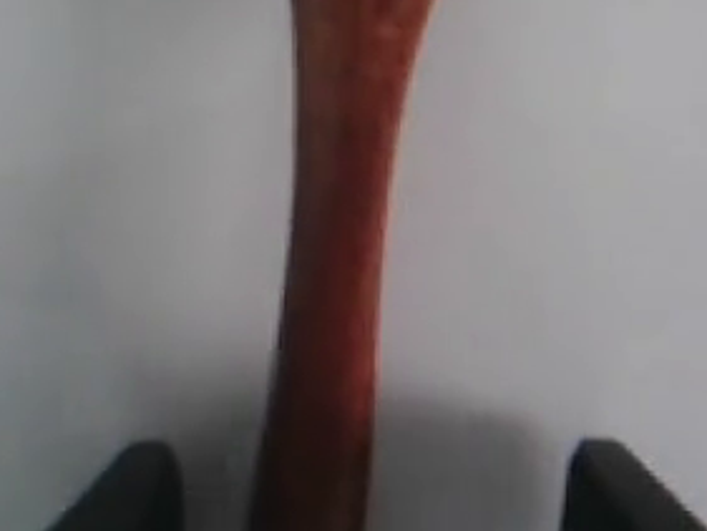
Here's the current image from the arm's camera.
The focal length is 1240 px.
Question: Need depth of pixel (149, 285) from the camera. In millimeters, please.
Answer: Depth: 122 millimeters.

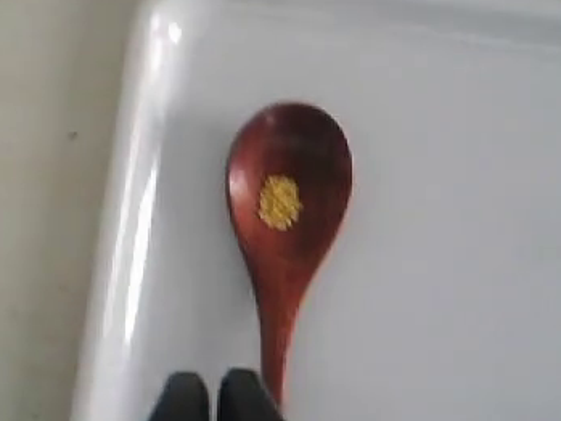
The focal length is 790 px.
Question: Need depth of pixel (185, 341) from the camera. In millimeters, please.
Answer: Depth: 266 millimeters.

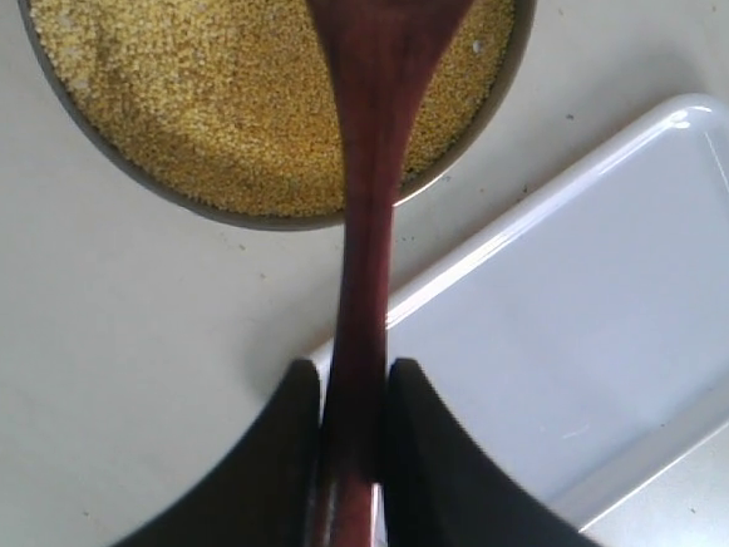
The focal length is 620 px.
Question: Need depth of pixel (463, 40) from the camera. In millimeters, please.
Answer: Depth: 199 millimeters.

